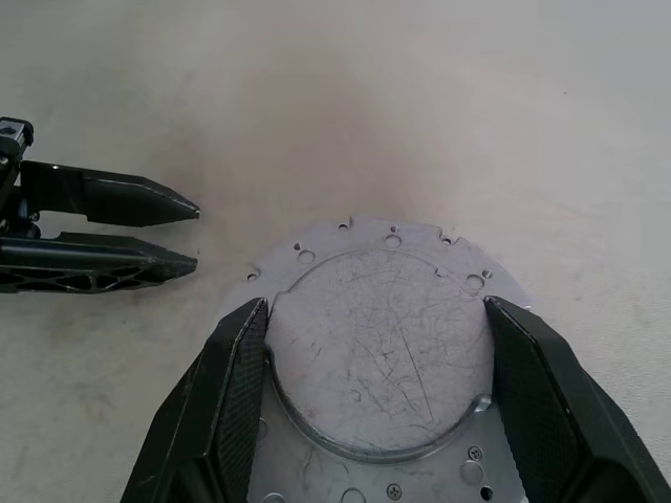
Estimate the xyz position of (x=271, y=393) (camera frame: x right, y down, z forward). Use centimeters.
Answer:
(-1.5, 3.5, 9.9)

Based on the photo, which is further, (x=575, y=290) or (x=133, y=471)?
(x=575, y=290)

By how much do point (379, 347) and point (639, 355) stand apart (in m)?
0.10

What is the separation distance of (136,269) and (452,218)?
0.13 m

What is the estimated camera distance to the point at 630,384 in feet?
0.43

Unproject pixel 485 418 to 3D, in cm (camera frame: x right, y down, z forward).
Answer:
(3.3, 3.8, 9.1)

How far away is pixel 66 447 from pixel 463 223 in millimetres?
177

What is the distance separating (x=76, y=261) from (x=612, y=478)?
0.538ft

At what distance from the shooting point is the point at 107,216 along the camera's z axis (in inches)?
7.66

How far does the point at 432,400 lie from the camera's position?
90 millimetres

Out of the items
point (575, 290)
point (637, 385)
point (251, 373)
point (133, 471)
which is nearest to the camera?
point (133, 471)

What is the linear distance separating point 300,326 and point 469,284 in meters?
0.05

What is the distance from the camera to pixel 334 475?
86mm

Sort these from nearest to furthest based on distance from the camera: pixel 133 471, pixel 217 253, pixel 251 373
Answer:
pixel 133 471, pixel 251 373, pixel 217 253

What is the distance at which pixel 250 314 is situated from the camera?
0.314ft

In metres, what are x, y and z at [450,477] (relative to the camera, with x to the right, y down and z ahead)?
(0.024, 0.047, 0.084)

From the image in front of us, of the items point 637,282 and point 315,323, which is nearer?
point 315,323

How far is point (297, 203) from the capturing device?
0.21 m

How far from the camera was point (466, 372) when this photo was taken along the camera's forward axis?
9.4cm

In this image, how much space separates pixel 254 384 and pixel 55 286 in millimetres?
114

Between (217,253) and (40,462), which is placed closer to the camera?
(40,462)

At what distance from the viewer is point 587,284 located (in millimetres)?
154

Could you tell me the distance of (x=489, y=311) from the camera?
4.01 inches
